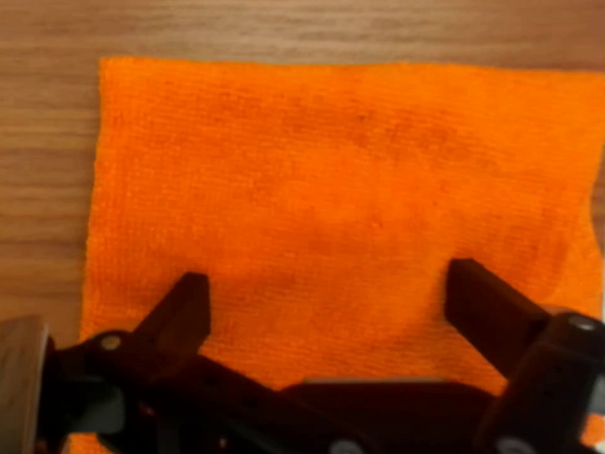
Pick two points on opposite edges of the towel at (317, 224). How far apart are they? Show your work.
True size ≈ 17.0 cm
Opposite edges: (89, 218), (596, 232)
Size in pixels = √((596 - 89)² + (232 - 218)²) = 507 px
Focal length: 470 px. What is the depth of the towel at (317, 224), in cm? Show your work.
Distance from the camera = focal length × true size / size in pixels = 470 × 17.0 / 507 = 15.8 cm
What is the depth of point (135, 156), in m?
0.149
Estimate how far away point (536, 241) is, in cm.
15.8
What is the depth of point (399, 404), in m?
0.091
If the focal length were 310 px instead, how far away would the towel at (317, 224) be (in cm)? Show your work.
Distance from the camera = focal length × true size / size in pixels = 310 × 17.0 / 507 = 10.4 cm
